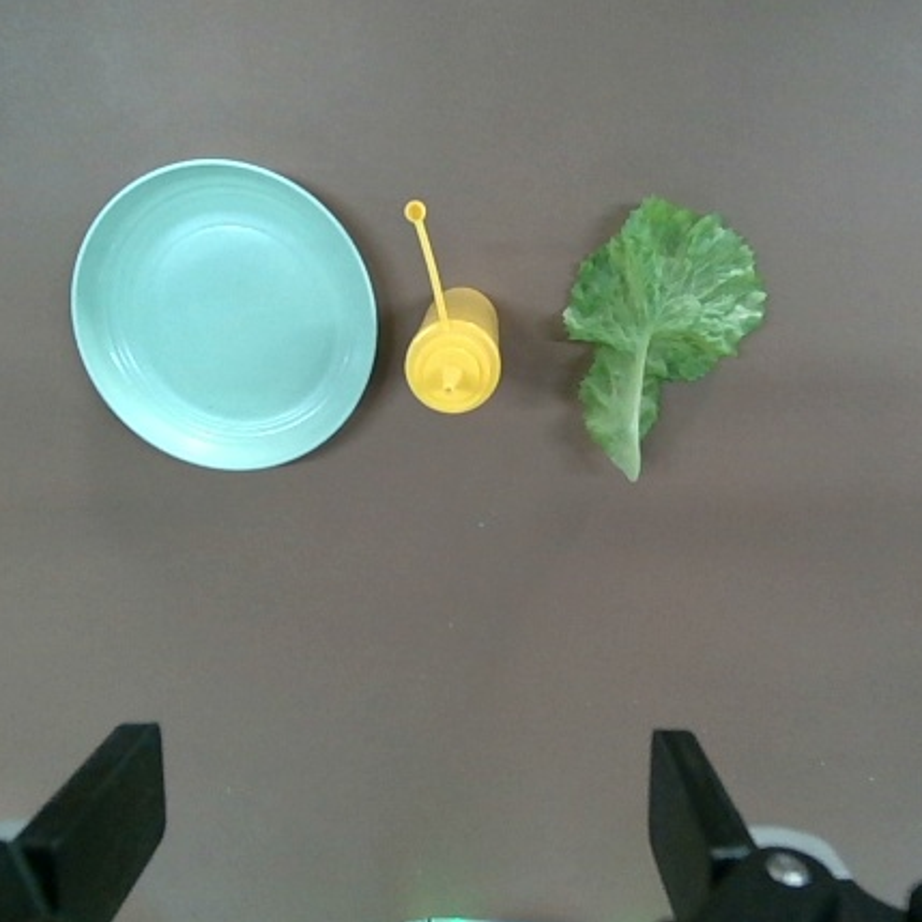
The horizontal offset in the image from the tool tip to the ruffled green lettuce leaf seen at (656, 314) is 0.132 meters to the right.
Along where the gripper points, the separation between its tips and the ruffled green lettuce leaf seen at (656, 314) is 0.371 meters.
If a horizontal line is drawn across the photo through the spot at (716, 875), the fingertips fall above it.
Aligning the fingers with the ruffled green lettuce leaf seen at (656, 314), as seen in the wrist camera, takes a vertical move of 0.100 meters up.
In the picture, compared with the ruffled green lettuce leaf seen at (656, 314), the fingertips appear lower.
